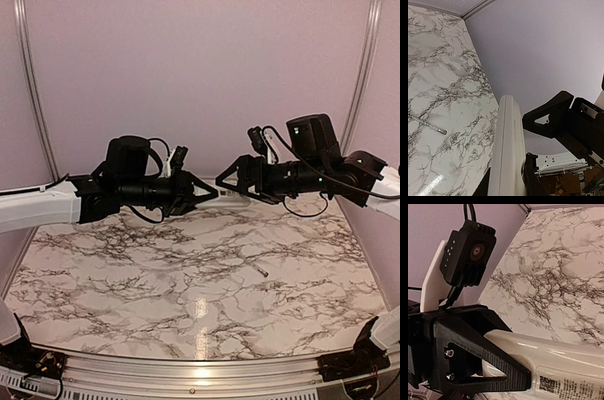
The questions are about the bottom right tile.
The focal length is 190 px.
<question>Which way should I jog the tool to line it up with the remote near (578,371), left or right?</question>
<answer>right</answer>
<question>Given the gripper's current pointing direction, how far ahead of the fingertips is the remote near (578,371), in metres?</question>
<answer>0.015 metres</answer>
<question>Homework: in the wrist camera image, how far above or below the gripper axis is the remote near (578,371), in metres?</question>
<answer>0.005 metres up</answer>
